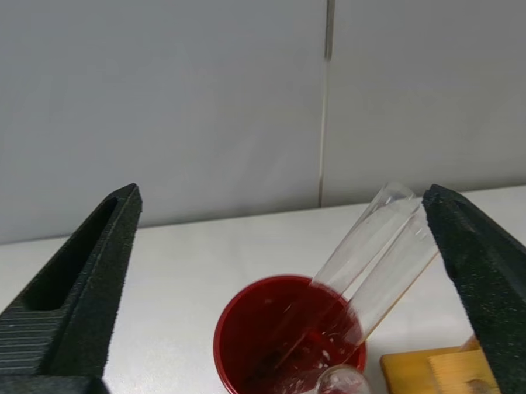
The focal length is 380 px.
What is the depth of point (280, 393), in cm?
22.2
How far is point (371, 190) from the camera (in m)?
0.38
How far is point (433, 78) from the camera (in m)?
0.29
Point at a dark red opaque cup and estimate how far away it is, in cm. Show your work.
Position in the image: (251, 317)
Edge pixels: (225, 386), (310, 278)
Size in the image = √((310 − 225)² + (386 − 278)²) = 137 px
True size ≈ 7.7 cm
Distance = focal length × true size ÷ size in the image = 380 × 7.7 ÷ 137 = 21.4 cm
